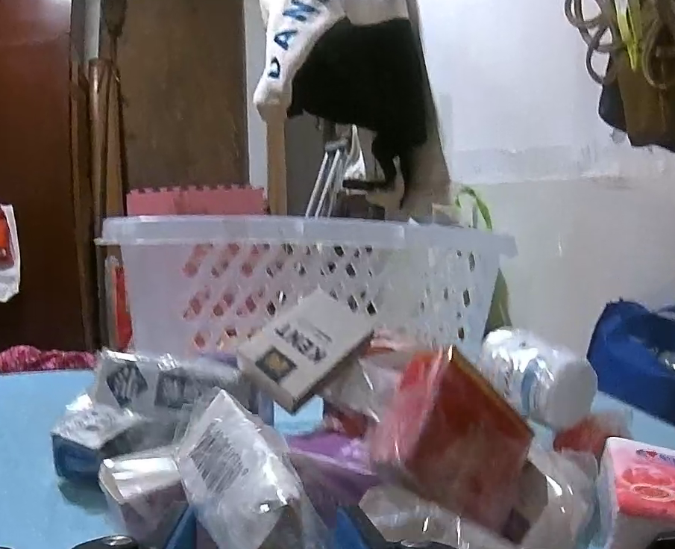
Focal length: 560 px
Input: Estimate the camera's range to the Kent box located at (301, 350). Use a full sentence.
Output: Seen from the camera, the Kent box located at (301, 350) lies at a depth of 25.1 cm.
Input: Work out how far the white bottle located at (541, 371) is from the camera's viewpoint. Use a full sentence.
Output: The depth of the white bottle located at (541, 371) is 27.4 cm.
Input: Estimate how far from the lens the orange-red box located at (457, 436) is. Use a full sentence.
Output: The distance between the lens and the orange-red box located at (457, 436) is 17.6 cm.
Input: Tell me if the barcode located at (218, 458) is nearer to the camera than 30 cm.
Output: Yes.
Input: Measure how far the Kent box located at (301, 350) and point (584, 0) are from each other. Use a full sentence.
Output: Going straight from the Kent box located at (301, 350) to point (584, 0) covers 73.1 cm.
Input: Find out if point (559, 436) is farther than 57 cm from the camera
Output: No.
